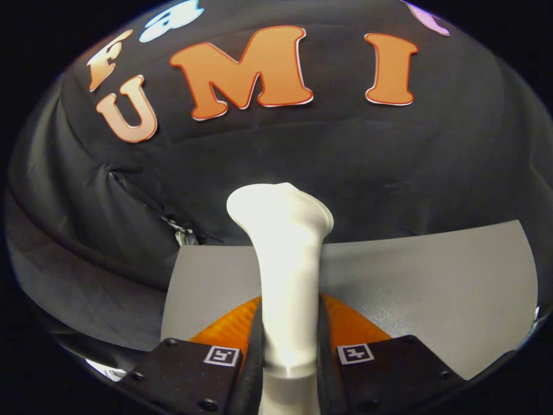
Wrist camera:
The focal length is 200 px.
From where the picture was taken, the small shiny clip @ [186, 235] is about 93.2 cm away.
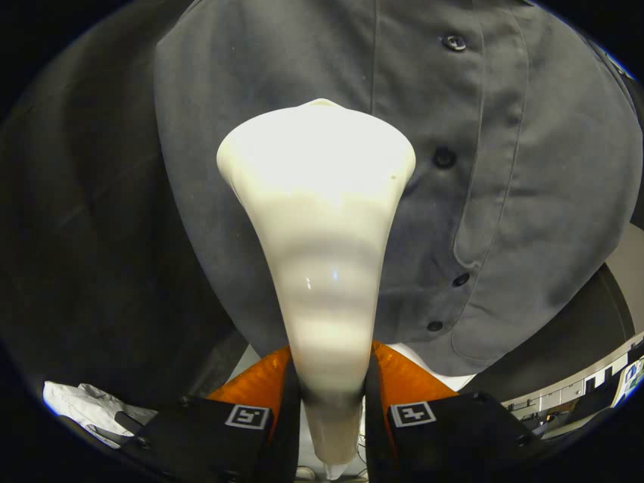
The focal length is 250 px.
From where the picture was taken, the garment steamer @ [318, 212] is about 9.9 cm away.
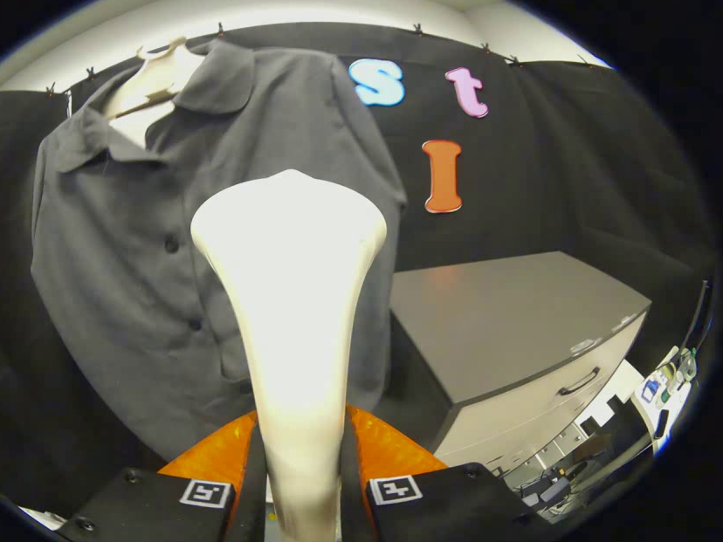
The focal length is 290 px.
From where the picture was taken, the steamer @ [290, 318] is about 10.1 cm away.
